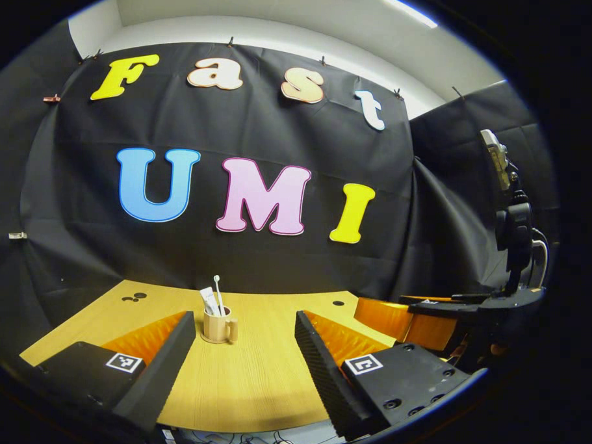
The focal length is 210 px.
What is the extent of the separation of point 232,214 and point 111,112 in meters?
0.755

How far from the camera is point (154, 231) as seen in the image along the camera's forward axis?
66.1 centimetres

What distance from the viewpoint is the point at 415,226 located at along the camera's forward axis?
39.82 inches

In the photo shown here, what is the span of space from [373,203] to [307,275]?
20.04 inches

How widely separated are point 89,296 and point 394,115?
190.3 centimetres

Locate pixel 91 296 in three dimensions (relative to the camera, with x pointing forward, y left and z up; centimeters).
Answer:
(49.2, 82.1, -36.9)

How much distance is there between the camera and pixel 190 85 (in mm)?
619

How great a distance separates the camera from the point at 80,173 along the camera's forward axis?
47.2cm

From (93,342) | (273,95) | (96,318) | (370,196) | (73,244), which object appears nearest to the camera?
(93,342)

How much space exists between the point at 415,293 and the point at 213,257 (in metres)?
0.982

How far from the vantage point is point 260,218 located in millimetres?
808

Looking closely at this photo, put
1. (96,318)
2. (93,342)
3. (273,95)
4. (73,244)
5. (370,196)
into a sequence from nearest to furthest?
(93,342), (96,318), (73,244), (273,95), (370,196)

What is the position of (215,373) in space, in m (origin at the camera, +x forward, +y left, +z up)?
(0.319, 0.150, -0.384)

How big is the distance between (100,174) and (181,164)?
13.95 inches

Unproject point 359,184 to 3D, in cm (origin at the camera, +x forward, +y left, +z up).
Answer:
(94.8, -30.6, 19.9)

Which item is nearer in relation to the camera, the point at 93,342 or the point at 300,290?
the point at 93,342

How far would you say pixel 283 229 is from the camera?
0.852 metres

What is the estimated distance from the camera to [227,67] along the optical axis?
0.662 meters

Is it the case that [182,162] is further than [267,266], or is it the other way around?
[267,266]

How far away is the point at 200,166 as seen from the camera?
2.277ft

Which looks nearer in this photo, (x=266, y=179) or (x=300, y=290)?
(x=266, y=179)

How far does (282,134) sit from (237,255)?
0.601m

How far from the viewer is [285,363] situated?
1.327ft
